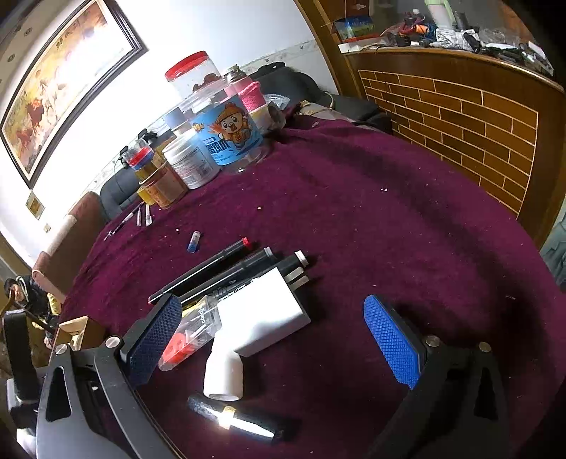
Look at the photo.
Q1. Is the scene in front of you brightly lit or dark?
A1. Fairly bright indoor light

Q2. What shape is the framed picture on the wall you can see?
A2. The framed picture is rectangular.

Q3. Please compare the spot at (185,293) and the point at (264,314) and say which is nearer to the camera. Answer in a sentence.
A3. Comparing how far the spot at (185,293) and the point at (264,314) are from the camera, the nearer is the point at (264,314).

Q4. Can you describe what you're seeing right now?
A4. A table with a dark purple cloth holds pens, a white box-like item and a row of jars and containers, with a framed picture on the wall and a brick-patterned counter behind.

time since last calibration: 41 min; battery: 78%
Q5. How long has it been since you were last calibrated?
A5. It has been 41 minutes since my last calibration.

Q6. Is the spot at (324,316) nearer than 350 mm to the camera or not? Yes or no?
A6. Yes

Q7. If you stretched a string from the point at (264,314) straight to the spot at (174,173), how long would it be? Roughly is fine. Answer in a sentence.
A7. As the crow flies, the point at (264,314) to the spot at (174,173) is 371 mm.

